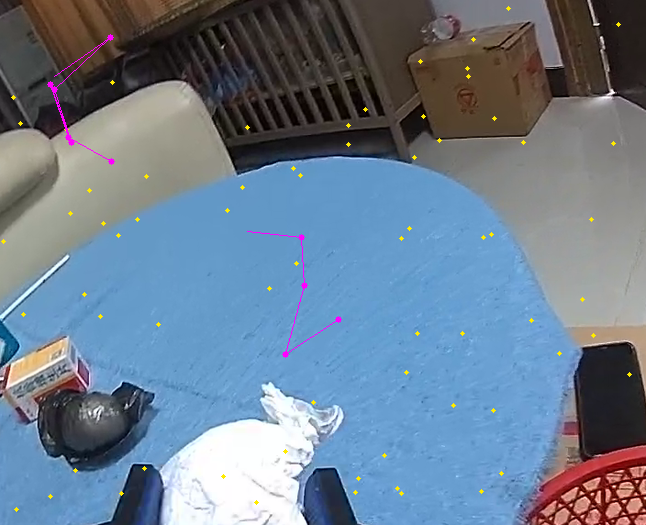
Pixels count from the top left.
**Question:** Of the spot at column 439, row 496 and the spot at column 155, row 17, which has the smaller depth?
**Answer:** The spot at column 439, row 496

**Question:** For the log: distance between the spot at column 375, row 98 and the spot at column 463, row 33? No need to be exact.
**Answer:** About 59 cm

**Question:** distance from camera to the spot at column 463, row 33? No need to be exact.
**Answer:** About 233 cm

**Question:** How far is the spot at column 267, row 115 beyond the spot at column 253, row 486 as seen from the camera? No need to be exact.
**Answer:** About 247 cm

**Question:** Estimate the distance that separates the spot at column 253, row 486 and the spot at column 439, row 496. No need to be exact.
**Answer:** About 22 cm

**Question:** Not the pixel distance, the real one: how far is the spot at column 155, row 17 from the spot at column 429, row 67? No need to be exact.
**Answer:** About 208 cm

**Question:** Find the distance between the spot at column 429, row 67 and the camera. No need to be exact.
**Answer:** About 216 cm

